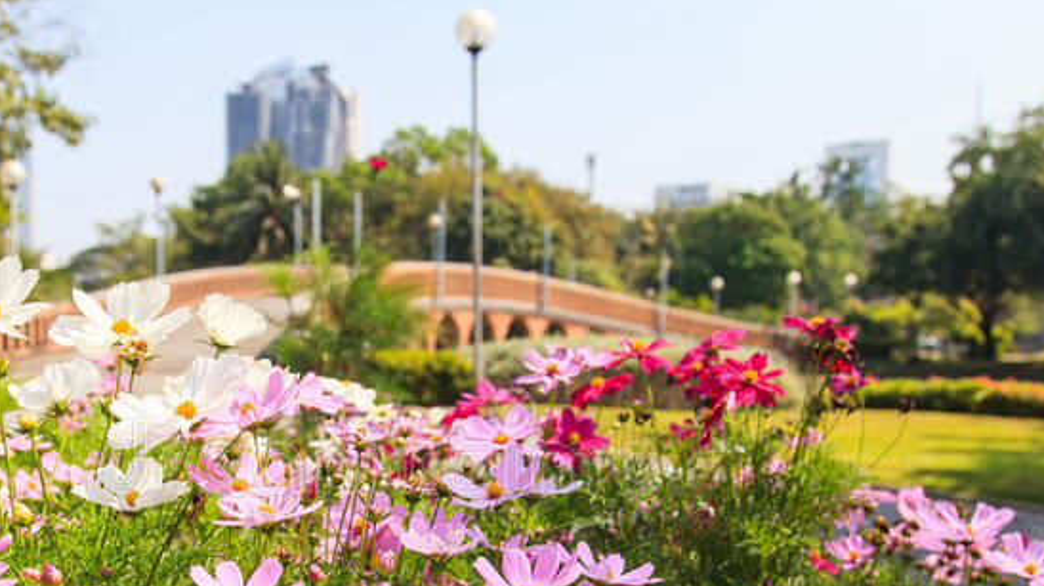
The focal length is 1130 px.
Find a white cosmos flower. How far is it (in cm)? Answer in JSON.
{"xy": [119, 321], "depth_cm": 56.0}
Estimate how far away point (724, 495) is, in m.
0.733
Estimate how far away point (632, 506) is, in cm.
74.3
